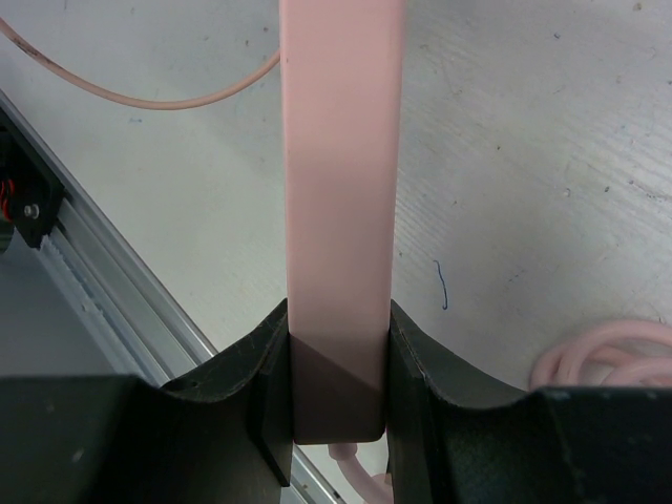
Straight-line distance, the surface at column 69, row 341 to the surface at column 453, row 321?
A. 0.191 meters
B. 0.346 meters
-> B
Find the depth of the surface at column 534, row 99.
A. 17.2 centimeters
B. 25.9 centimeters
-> A
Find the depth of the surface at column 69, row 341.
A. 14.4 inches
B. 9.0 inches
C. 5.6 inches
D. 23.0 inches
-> A
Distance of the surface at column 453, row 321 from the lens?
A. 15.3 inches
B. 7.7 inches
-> B
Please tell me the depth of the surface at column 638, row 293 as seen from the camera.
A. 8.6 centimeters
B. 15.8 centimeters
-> B
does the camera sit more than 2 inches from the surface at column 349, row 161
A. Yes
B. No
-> A
